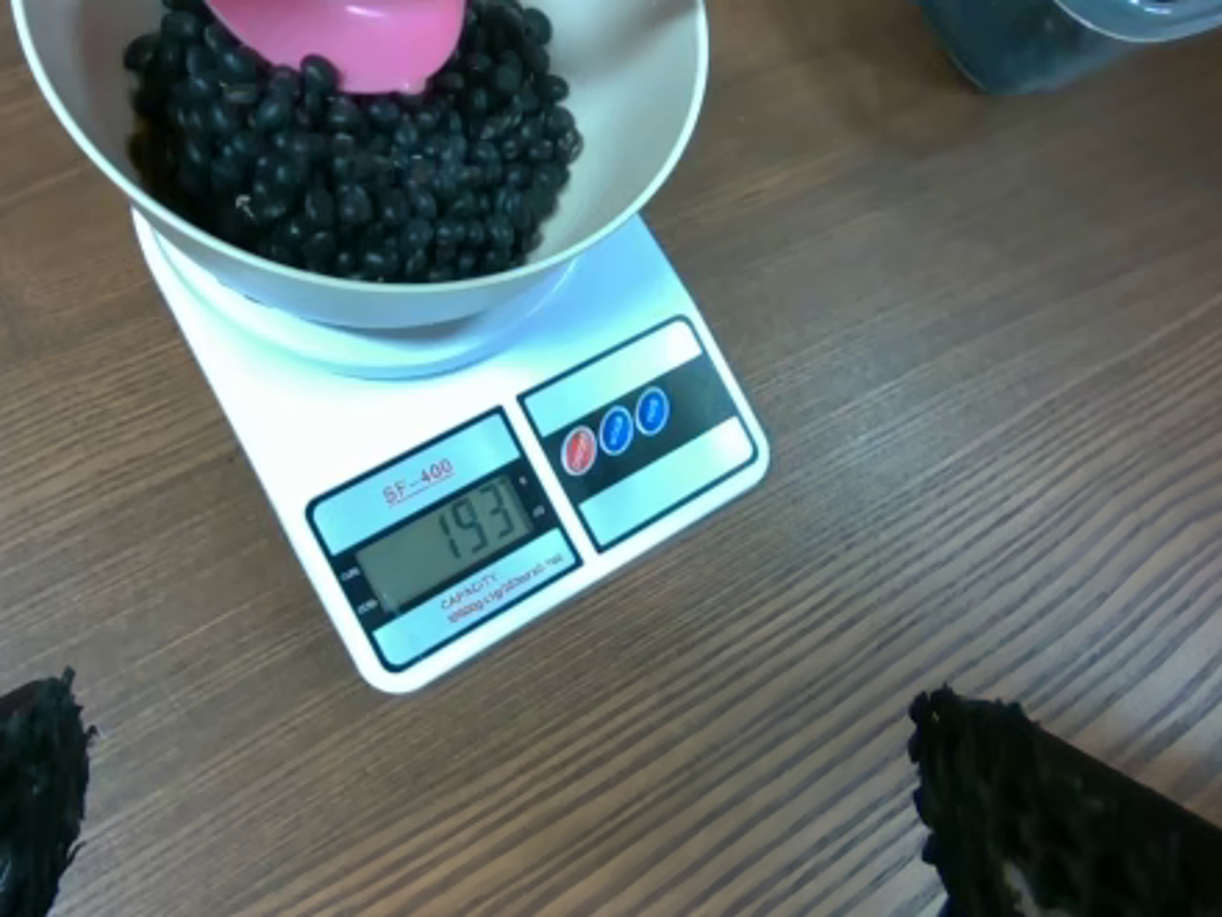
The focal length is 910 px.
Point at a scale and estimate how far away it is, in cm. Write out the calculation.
Position in the image: (495, 448)
Opposite edges: (253, 464), (660, 247)
Span in the image = sqrt((660 - 253)^2 + (464 - 247)^2) = 461 px
Physical span ≈ 15.0 cm
Depth = focal length * physical span / span in the image = 910 * 15.0 / 461 = 29.6 cm
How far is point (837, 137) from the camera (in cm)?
36.9
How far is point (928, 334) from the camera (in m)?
0.352
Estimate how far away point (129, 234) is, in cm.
29.1
